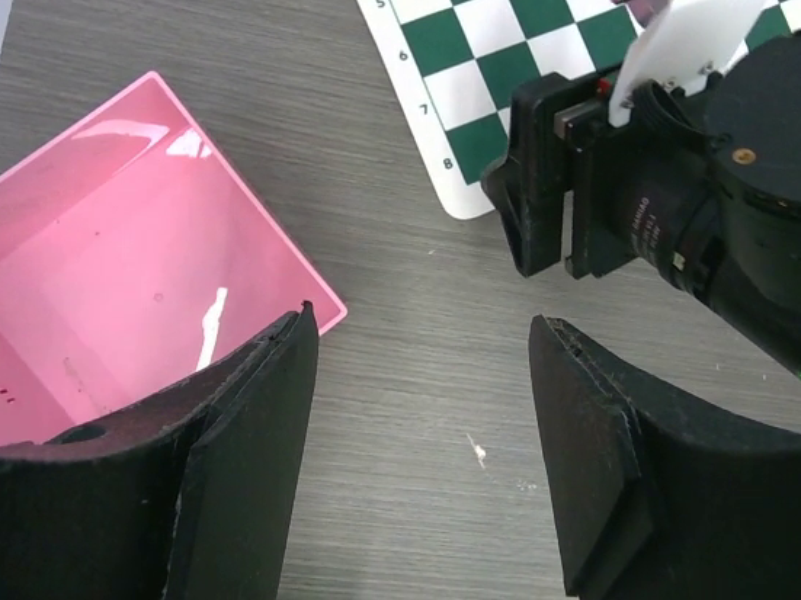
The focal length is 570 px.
Please report the left/right offset of the pink tray seen at (102,281) from the gripper.
A: left by 18.8 centimetres
B: right by 18.8 centimetres
A
how much further does the gripper need to advance to be level with the pink tray seen at (102,281)
A: 3.1 centimetres
B: 11.6 centimetres
C: 6.0 centimetres
D: 22.6 centimetres
B
